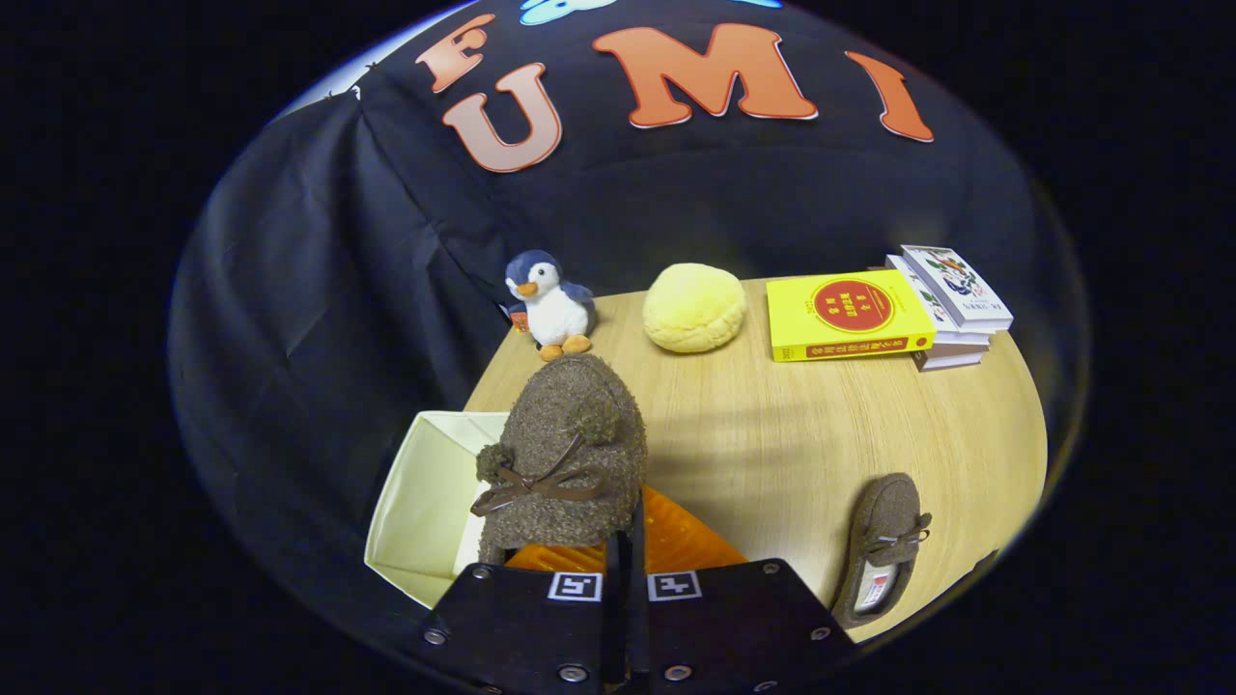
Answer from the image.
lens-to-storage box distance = 12.3 inches
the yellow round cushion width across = 6.3 inches
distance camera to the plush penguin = 21.9 inches
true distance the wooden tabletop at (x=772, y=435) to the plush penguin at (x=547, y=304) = 17.5 inches
